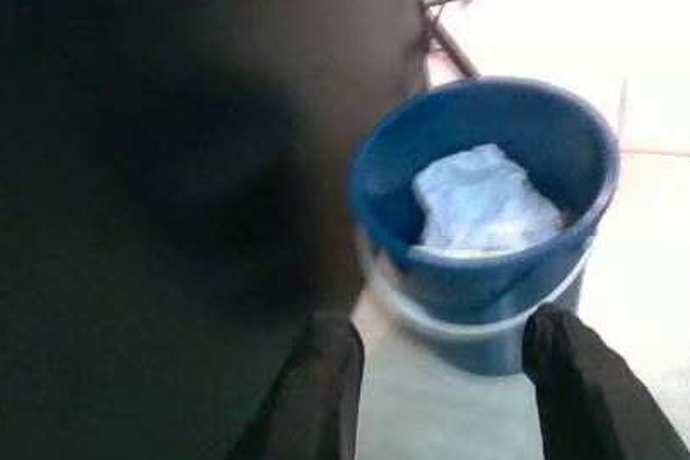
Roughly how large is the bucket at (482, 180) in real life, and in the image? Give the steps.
True size ≈ 32.0 cm
Opposite edges: (428, 340), (517, 80)
Apparent size = √((517 - 428)² + (340 - 80)²) = 275 px
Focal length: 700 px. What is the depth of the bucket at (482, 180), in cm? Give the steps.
Depth = focal length × true size / apparent size = 700 × 32.0 / 275 = 81.5 cm
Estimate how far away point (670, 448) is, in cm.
7.4
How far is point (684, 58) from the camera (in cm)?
120.3
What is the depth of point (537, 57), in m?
1.276
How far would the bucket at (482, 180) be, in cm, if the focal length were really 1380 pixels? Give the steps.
Depth = focal length × true size / apparent size = 1380 × 32.0 / 275 = 160.6 cm
